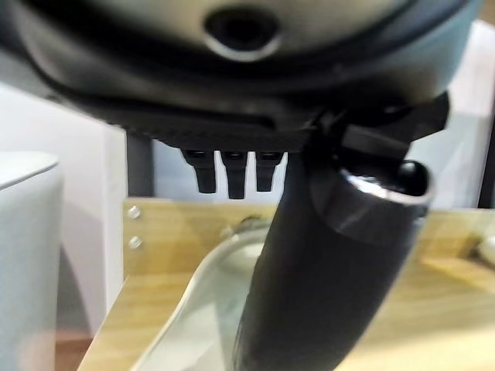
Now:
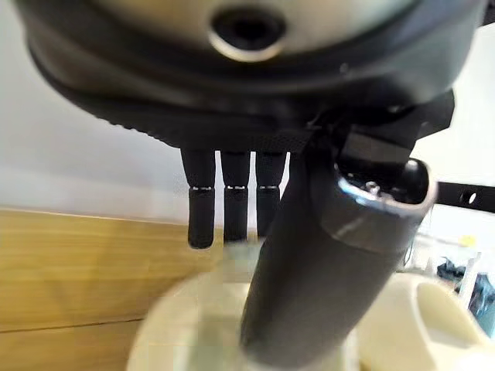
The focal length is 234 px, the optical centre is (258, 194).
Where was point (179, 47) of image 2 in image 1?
on the gripper
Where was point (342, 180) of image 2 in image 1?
moved
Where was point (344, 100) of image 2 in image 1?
on the gripper
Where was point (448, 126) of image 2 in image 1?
on the gripper
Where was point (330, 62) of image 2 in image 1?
on the gripper
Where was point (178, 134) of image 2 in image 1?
on the gripper
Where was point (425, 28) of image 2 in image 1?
on the gripper
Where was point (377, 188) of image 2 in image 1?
on the gripper
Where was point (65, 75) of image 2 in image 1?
on the gripper
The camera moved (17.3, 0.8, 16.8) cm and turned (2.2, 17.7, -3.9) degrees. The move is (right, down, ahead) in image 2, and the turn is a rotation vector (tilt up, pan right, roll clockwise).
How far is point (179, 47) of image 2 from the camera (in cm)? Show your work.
Match in image 1: it moves with the camera, so can't triangulate
Depth by eye ≈ 4.6 cm
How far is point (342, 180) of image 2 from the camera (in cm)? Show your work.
Match in image 1: it moved, so can't triangulate
Depth by eye ≈ 5.3 cm
